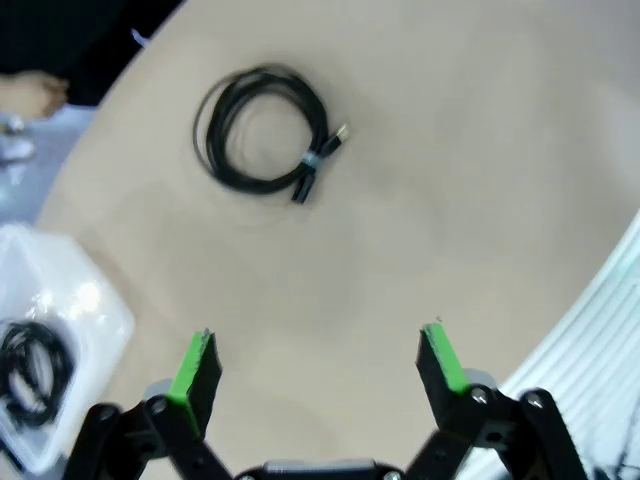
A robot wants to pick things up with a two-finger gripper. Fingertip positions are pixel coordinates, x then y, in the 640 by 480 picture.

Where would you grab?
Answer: [[295, 124], [340, 106]]

